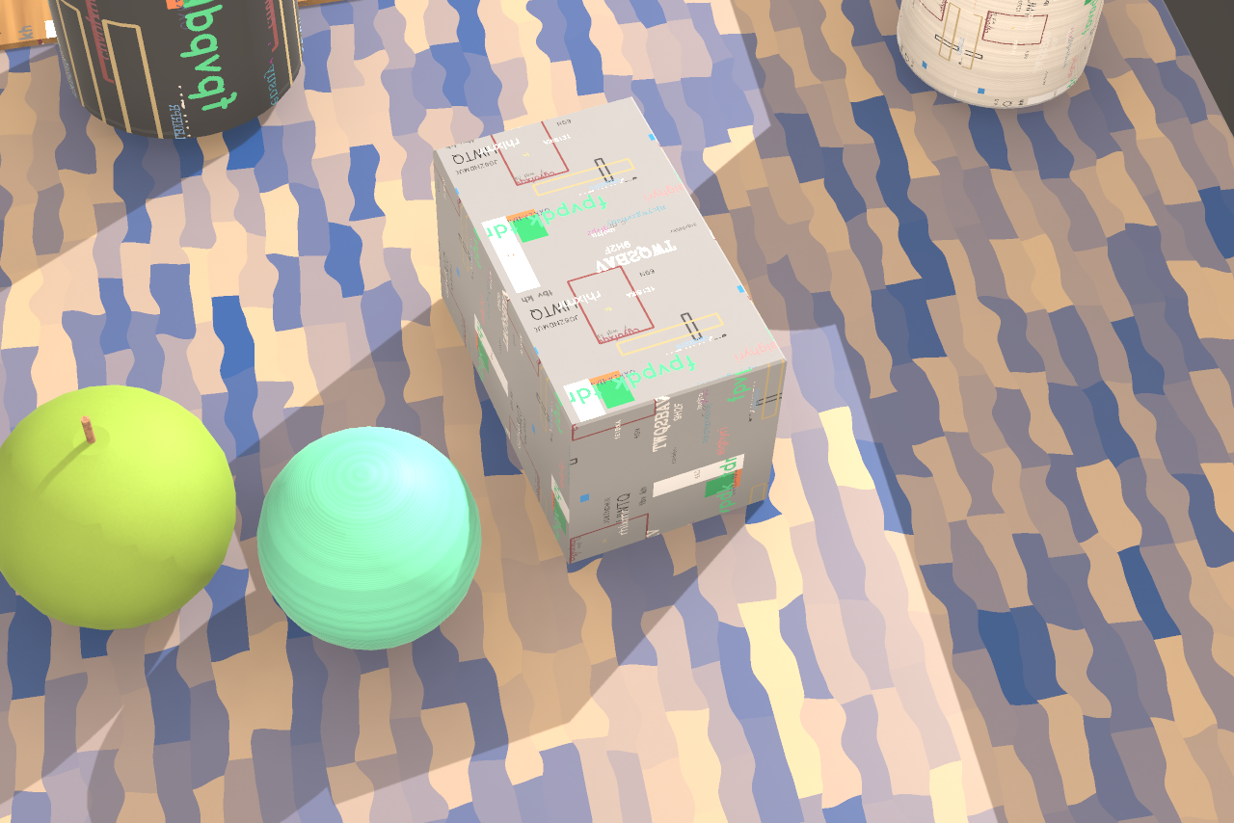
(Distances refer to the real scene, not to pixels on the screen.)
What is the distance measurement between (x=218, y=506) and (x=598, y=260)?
137 millimetres

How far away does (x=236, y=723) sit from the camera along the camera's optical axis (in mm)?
615

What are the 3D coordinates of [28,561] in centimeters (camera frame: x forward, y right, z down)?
(58.9, -16.9, 4.3)

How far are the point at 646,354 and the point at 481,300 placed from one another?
72 millimetres

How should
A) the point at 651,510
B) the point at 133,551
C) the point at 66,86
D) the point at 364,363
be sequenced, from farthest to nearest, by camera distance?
the point at 66,86 > the point at 364,363 > the point at 651,510 > the point at 133,551

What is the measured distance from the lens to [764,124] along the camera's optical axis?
773 millimetres

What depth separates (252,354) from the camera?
0.70 m

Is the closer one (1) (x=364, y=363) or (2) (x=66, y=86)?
(1) (x=364, y=363)

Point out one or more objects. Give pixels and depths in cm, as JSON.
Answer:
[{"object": "ball", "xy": [369, 538], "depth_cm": 58.3}]

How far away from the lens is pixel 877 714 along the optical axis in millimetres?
623

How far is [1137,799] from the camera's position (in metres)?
0.61

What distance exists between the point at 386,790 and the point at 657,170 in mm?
212

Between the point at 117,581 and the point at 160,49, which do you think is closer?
the point at 117,581

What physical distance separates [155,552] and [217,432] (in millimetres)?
95

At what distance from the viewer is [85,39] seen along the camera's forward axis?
719 mm

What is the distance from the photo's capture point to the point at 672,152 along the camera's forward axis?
763 mm

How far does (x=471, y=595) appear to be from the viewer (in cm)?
64.4

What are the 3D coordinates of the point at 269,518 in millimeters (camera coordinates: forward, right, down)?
(598, -101, 31)
